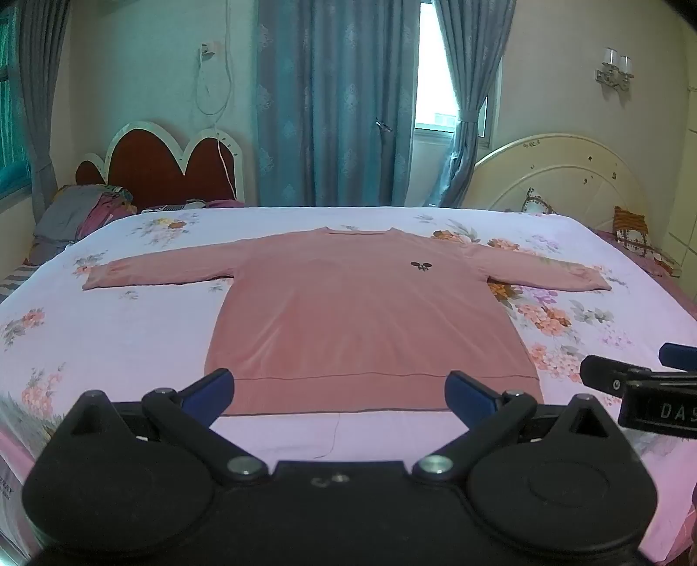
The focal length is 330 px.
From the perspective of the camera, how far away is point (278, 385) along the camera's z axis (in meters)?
0.39

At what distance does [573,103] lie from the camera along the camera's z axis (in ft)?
4.35

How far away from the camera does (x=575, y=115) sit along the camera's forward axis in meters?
1.36

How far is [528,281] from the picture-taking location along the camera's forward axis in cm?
62.4

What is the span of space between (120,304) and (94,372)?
0.18 m

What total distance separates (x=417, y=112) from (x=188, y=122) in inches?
51.39

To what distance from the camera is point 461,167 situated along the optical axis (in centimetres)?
156.7

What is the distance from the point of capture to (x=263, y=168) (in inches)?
64.04

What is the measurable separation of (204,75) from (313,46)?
0.66 metres

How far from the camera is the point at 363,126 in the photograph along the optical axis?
4.948 feet

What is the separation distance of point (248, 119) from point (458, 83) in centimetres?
115.6

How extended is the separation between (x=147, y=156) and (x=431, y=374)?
1998mm

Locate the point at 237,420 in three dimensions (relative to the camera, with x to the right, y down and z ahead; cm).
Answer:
(-11.9, 13.9, 34.0)

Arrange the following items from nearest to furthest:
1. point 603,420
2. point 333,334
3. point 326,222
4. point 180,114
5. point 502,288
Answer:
point 603,420 → point 333,334 → point 502,288 → point 326,222 → point 180,114

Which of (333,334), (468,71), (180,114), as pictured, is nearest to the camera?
(333,334)

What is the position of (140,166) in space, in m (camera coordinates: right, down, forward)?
(-1.243, -0.817, 1.606)

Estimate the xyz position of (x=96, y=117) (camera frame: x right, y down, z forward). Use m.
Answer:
(-1.670, -1.236, 1.470)

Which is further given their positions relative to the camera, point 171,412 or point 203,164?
point 203,164

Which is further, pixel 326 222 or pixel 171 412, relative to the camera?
pixel 326 222

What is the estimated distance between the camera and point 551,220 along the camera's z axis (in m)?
0.96

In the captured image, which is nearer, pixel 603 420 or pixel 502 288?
pixel 603 420

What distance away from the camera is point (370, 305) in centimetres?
53.6

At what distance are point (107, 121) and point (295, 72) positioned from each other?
132.7cm
